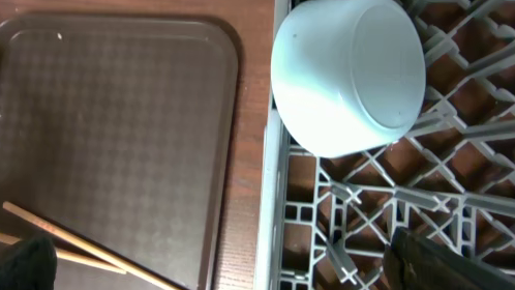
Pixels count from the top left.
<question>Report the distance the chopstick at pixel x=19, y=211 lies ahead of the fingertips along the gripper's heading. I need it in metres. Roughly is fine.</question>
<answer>0.23 meters from the fingertips.</answer>
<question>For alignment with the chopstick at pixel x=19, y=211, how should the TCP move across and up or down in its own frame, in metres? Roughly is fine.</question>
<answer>Go 0.22 meters to the left and 0.16 meters down.</answer>
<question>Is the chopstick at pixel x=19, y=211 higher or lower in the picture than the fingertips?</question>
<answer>In the picture, the chopstick at pixel x=19, y=211 appears higher than the fingertips.</answer>
